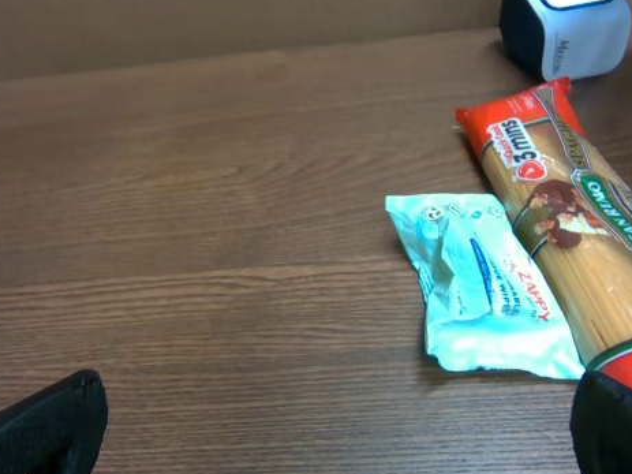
range to the spot at (x=445, y=372) (m) = 0.239
the spot at (x=429, y=104) distance from viewpoint (m) = 0.437
depth order the spot at (x=287, y=15) vs the spot at (x=333, y=257) - farther = spot at (x=287, y=15)
the spot at (x=294, y=175) camera depth (m) = 0.380
camera-to-spot at (x=306, y=235) distance (m) = 0.327
estimated 3D distance, the spot at (x=333, y=257) to the spot at (x=287, y=15) (m) = 0.404
the spot at (x=358, y=174) camera distance (m) = 0.372
measured distance the spot at (x=358, y=174) to the spot at (x=429, y=104) (m) = 0.129
